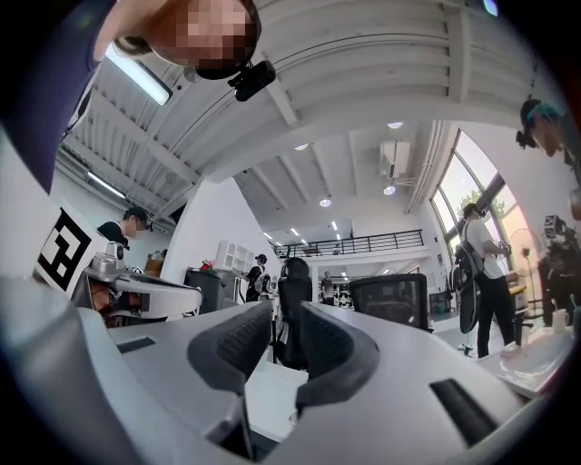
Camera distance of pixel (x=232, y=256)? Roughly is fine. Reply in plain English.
That's 2.9 m.

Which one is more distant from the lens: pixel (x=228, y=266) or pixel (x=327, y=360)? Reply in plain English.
The more distant is pixel (x=228, y=266).

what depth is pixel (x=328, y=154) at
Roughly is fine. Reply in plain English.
It's about 4.5 m away.

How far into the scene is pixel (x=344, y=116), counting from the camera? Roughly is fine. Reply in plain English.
Looks like 1.0 m.

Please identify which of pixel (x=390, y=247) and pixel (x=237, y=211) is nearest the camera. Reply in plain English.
Should be pixel (x=237, y=211).

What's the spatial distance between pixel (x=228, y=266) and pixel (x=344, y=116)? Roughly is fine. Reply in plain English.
Just about 3.0 m.

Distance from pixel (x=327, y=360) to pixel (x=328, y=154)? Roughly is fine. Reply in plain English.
Straight line: 5.5 m.

